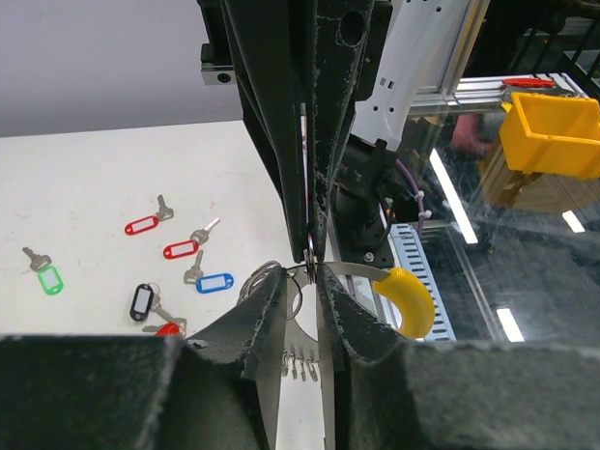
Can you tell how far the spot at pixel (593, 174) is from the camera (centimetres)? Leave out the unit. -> 60.8
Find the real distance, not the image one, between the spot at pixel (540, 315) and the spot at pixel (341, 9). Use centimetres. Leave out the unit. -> 49.7
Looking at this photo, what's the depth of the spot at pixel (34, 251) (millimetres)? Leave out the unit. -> 523
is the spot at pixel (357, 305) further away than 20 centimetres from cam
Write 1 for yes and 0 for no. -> 0
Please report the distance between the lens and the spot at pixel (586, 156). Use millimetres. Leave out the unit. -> 578
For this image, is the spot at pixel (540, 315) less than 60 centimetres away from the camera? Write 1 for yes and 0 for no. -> 1
